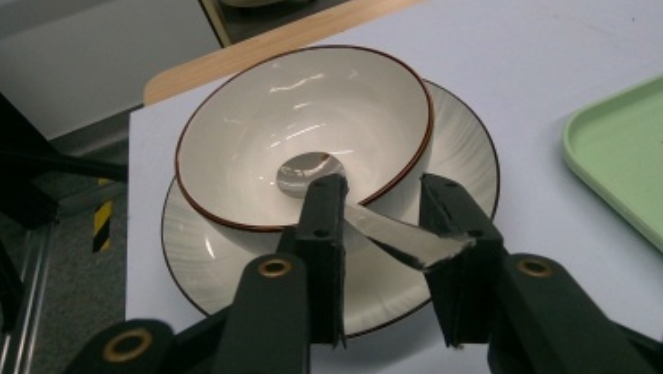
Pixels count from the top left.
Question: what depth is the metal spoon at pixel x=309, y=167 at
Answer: About 20.5 centimetres.

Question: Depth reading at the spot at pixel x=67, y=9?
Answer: Estimated at 108.9 centimetres.

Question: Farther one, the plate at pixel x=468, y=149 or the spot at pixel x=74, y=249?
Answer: It would be the spot at pixel x=74, y=249.

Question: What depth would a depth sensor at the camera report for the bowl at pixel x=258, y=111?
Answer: It's 20.6 centimetres away.

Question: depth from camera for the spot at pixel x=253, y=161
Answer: 20.5 centimetres or so.

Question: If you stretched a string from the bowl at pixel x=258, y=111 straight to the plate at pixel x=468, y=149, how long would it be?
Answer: Close to 11.3 centimetres.

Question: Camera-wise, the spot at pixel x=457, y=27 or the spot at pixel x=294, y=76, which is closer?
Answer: The spot at pixel x=294, y=76 is nearer the lens.

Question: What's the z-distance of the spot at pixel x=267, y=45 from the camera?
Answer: It's about 40.2 centimetres away.

